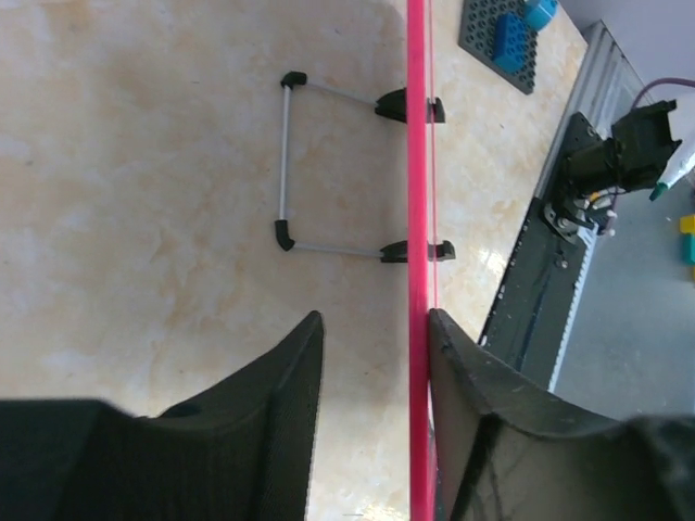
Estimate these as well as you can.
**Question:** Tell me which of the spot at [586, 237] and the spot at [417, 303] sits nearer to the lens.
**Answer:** spot at [417, 303]

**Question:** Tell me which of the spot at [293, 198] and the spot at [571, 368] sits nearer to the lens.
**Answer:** spot at [293, 198]

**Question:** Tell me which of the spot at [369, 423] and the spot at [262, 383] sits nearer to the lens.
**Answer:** spot at [262, 383]

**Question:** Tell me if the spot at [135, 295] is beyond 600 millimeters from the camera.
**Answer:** Nope.

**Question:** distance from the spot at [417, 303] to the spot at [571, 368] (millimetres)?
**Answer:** 512

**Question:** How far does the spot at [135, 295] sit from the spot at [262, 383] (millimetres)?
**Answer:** 269

